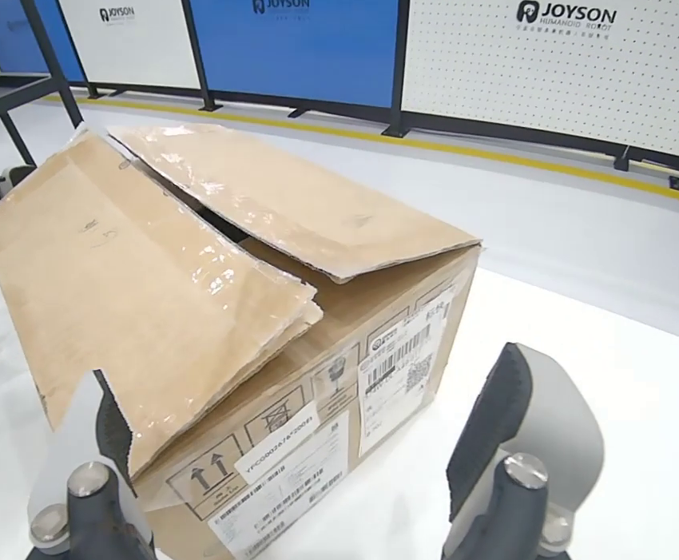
From this vantage point, how far off is the point at column 73, row 105 in meters? Use a full sentence.

The distance between the lens and the point at column 73, row 105 is 0.80 m.

Which one is closer to the lens, the point at column 427, row 197 or the point at column 372, row 359, in this image? Use a full sentence.

Weighing the point at column 427, row 197 against the point at column 372, row 359 for camera distance, the nearer is the point at column 372, row 359.

Compare the depth of the point at column 515, row 139 and the point at column 232, row 212; which is closer to the camera? Use a full sentence.

Comparing how far the point at column 515, row 139 and the point at column 232, row 212 are from the camera, the nearer is the point at column 232, row 212.

For the point at column 69, row 45 and the point at column 397, row 136, which is farther from the camera? Use a full sentence.

Comparing the point at column 69, row 45 with the point at column 397, row 136, the object at greater depth is the point at column 69, row 45.

distance from the point at column 69, row 45 to the point at column 372, row 359 in meters? Use a full sentence.

A straight line from the point at column 69, row 45 to the point at column 372, row 359 would be 4.14 m long.

how far between the point at column 515, row 139 and the point at column 73, row 105
Answer in meters. Use a full sentence.

Between the point at column 515, row 139 and the point at column 73, row 105, the distance is 2.06 m.

